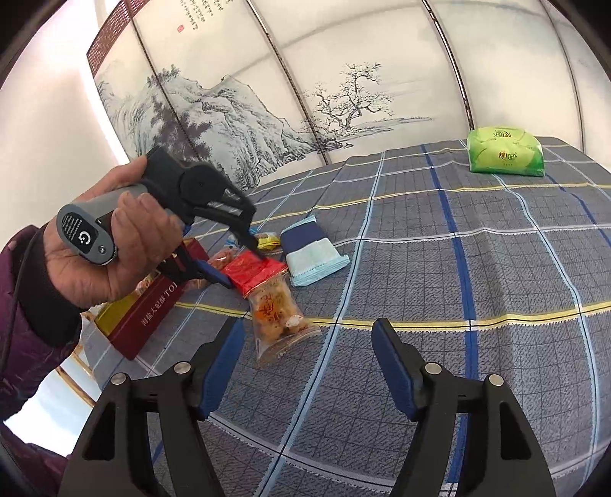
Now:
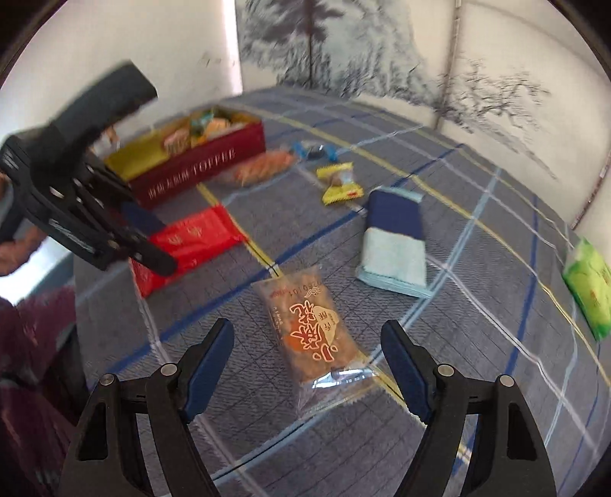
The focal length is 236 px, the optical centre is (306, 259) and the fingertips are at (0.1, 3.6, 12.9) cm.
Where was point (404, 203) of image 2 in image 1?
[305, 227]
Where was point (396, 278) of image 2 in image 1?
[317, 265]
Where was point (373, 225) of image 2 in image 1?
[288, 252]
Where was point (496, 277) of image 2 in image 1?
[407, 215]
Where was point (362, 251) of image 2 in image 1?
[289, 269]
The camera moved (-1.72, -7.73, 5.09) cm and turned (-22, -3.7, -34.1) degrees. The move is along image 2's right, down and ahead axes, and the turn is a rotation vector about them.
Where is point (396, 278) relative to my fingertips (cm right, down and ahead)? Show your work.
In image 1: (317, 265)
Lens distortion: small
With the camera's turn undone = (317, 265) rotated by (22, 3.7, 34.1) degrees = (355, 186)
Shift in y = 186 - 278 = -92 px
Pixels from centre = 186 - 259 = -73 px
Depth = (focal length * move down - pixels from centre * move ahead) / shift = (236 * (-7.73) - (-73) * 5.09) / (-92) = (-1824.28 - (-371.57)) / (-92) = -1452.71 / (-92) = 15.8 cm
Right of the camera ≈ 6.4 cm
Down from the camera ≈ 1.3 cm
Offset = (right, down, depth) - fingertips = (6.4, 1.3, 15.8) - (0.1, 3.6, 12.9) = (6.3, -2.3, 2.9) cm
Would closing now pinch that exact spot? no
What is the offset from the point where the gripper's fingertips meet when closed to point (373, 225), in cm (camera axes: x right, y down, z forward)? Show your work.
In image 1: (288, 252)
Lens distortion: small
With the camera's turn undone = (288, 252) rotated by (22, 3.7, 34.1) degrees = (337, 156)
Shift in y = 156 - 225 = -69 px
Pixels from centre = 156 - 259 = -103 px
Depth = (focal length * move down - pixels from centre * move ahead) / shift = (236 * (-7.73) - (-103) * 5.09) / (-69) = (-1824.28 - (-524.27)) / (-69) = -1300.01 / (-69) = 18.8 cm
Right of the camera ≈ 5.5 cm
Down from the camera ≈ -2.8 cm
Offset = (right, down, depth) - fingertips = (5.5, -2.8, 18.8) - (0.1, 3.6, 12.9) = (5.4, -6.4, 5.9) cm
Would closing now pinch that exact spot? no
